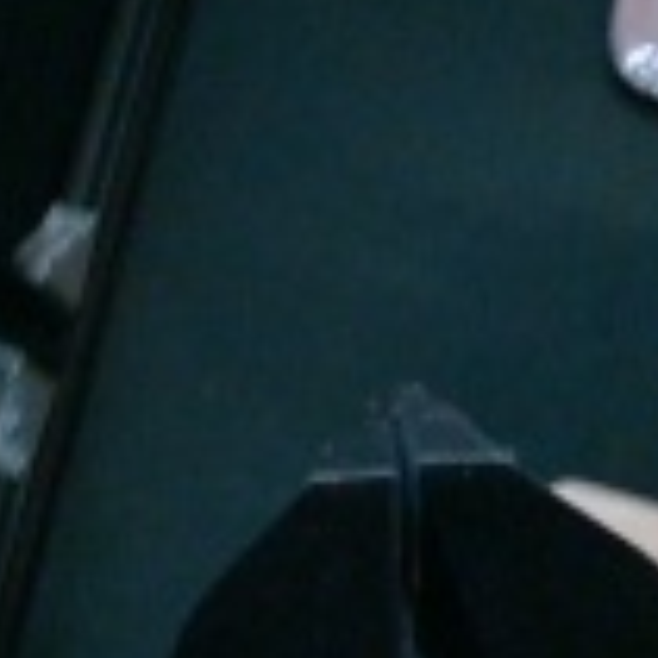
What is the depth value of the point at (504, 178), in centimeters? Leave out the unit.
36.8
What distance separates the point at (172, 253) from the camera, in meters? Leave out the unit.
0.389
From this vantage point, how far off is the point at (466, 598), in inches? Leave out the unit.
3.6
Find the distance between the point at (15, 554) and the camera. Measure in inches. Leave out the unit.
14.7
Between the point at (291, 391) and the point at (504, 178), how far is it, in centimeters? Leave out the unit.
10.0
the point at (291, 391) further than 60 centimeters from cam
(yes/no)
no
